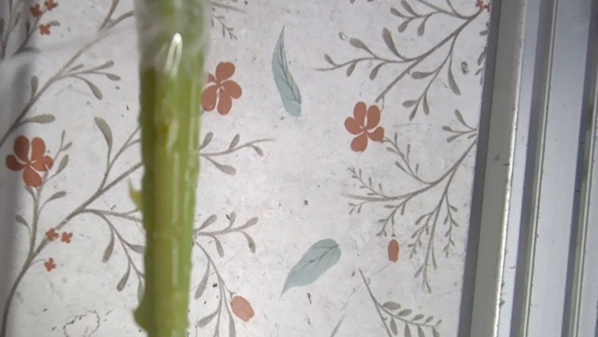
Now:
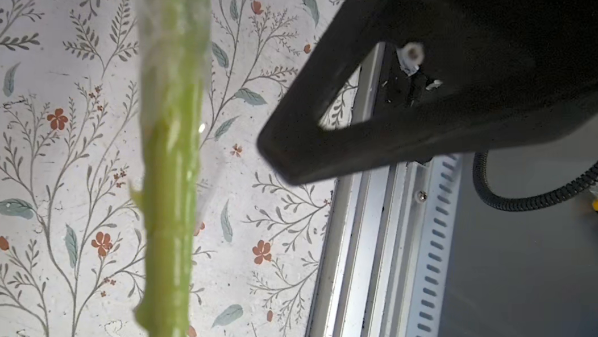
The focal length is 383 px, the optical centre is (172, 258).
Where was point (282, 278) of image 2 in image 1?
[410, 172]
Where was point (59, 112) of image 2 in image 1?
out of view
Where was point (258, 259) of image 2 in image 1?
[359, 141]
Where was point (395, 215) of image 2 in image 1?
out of view
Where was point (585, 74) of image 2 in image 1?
moved
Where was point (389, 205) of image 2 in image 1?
out of view
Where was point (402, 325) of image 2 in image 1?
out of view
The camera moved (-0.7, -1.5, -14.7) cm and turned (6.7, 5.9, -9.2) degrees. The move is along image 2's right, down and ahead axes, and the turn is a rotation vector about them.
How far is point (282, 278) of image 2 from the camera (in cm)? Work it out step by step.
Match in image 1: (410, 172)
Lens distortion: small
Without the rotation = (410, 172) rotated by (-6.7, -5.9, 9.2) degrees = (362, 255)
Shift in x = 362 - 282 = 80 px
Pixels from centre = 362 - 172 = 190 px
Depth = (focal length · move right - pixels from centre · move ahead) / shift = (383 · (-0.7) - 190 · (-14.7)) / 80 = (-268.1 - (-2793)) / 80 = 2524.9 / 80 = 31.6 cm
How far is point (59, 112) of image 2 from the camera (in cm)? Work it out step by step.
Match in image 1: out of view, so can't triangulate
Estimated depth ≈ 27.0 cm
